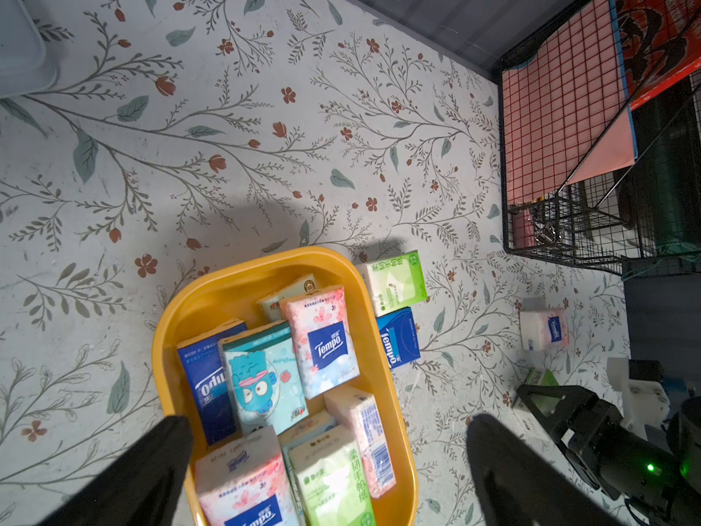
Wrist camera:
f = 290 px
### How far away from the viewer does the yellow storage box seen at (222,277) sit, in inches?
Roughly 7.6 in

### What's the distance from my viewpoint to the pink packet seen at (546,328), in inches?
Roughly 17.1 in

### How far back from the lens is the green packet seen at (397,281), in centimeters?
Roughly 31.0 cm

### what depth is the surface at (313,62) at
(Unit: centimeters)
Roughly 32.2 cm

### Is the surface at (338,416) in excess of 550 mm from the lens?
No

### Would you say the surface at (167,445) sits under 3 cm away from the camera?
No

